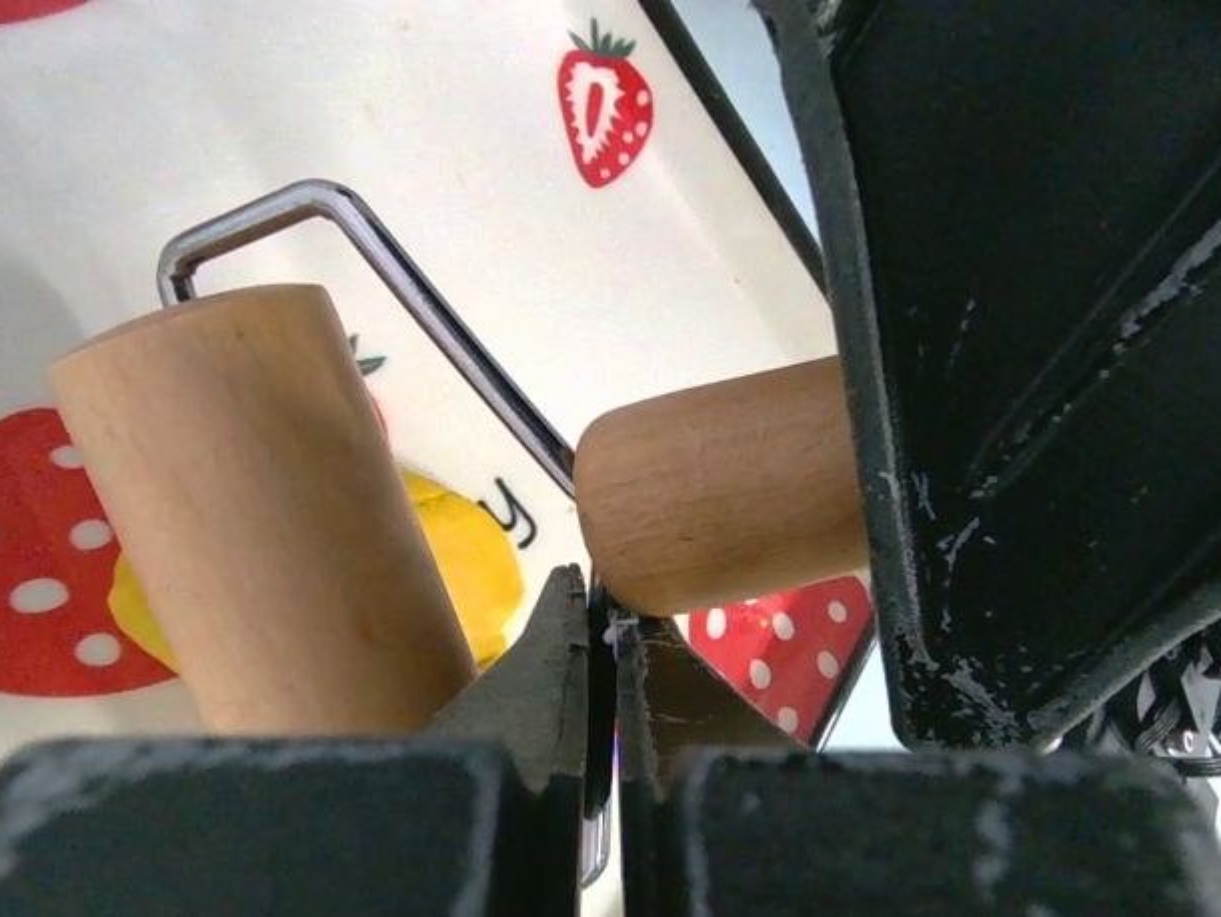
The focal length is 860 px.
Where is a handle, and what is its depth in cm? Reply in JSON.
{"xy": [721, 521], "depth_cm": 10.0}
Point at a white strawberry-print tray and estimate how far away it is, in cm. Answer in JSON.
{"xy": [9, 139], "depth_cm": 14.3}
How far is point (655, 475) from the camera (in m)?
0.10
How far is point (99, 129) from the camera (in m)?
0.15
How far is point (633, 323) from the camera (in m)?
0.23
